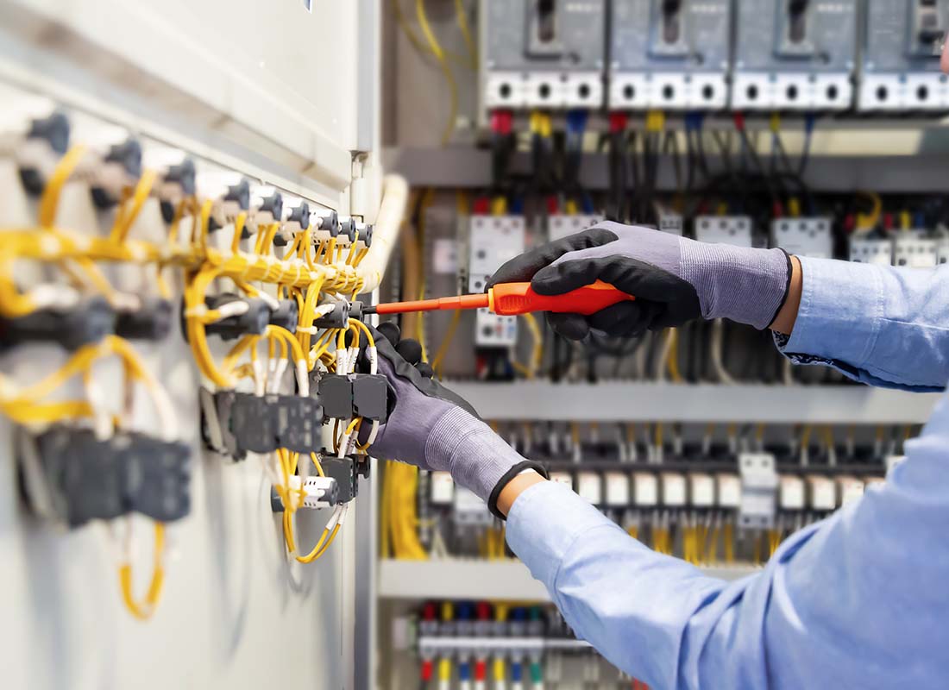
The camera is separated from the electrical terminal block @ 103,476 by 40 cm.
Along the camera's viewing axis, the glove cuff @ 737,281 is 74 cm out.
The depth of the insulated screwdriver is 68 cm.
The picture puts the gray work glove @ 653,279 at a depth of 70 cm.
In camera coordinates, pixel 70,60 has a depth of 42 cm.
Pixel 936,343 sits 74 cm from the camera.
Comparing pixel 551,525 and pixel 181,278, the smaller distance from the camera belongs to pixel 181,278.
